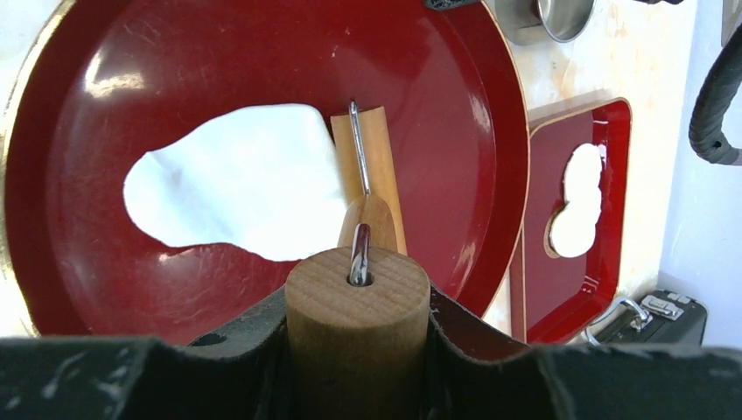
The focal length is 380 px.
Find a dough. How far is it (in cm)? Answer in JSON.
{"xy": [238, 187], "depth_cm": 19.3}
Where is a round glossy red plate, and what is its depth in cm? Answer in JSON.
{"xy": [148, 66], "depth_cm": 16.6}
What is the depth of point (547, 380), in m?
0.032
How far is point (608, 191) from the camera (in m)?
0.398
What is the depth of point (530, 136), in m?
0.289
